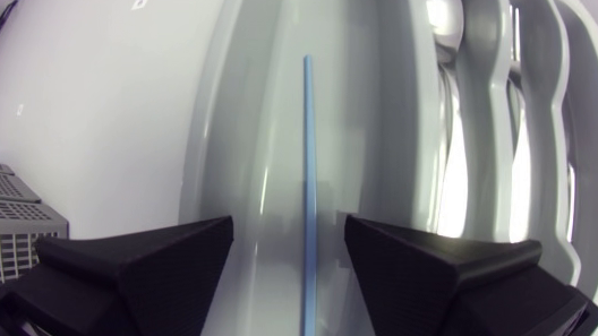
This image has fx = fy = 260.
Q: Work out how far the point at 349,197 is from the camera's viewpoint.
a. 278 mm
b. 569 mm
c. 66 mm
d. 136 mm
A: d. 136 mm
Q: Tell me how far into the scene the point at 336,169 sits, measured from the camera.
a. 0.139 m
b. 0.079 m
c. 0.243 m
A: a. 0.139 m
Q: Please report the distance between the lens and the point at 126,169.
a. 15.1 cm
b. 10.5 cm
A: a. 15.1 cm
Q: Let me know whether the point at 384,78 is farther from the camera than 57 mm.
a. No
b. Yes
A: b. Yes
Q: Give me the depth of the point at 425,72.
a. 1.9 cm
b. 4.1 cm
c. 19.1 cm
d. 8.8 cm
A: d. 8.8 cm
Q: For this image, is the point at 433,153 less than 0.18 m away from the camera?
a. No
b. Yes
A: b. Yes
